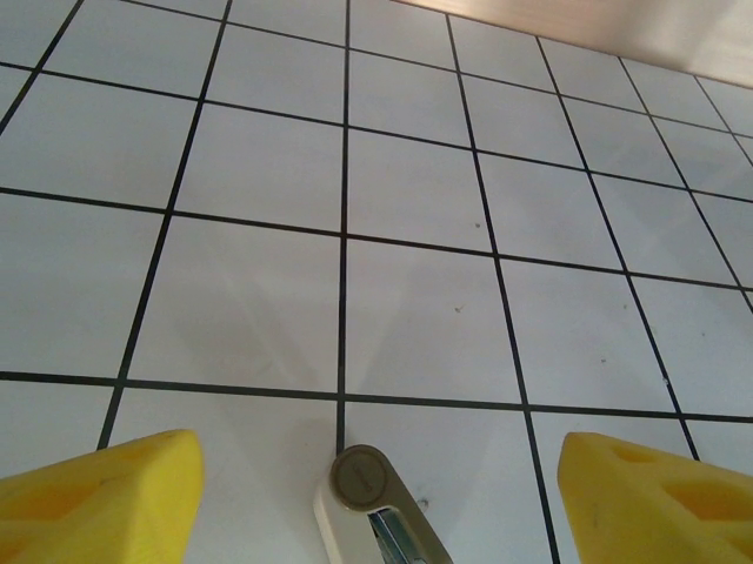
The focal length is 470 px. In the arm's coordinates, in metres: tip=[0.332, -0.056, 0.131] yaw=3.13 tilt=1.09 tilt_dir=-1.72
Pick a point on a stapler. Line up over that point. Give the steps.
Stapler: at (368, 478)
Where the gripper would land: (304, 532)
Error right in the picture ≈ 0.020 m
Error up in the picture ≈ 0.016 m
Picture right, in the arm's axes = (cos(yaw), sin(yaw)) = (cos(3.13), sin(3.13)) = (-1.000, 0.012)
Picture up, in the arm's axes = (-sin(yaw), cos(yaw)) = (-0.012, -1.000)
Move = error right × picture right + error up × picture up = 0.020 × (-1.000, 0.012) + 0.016 × (-0.012, -1.000) = (-0.020, -0.016) m
Target = tip + move = (0.332, -0.056) + (-0.020, -0.016) = (0.312, -0.072) m
Length of the move = √((-0.020)² + (-0.016)²) = 0.026 m
Lined up before the move (within 0.02 m)? 0.026 ≥ 0.02, so no
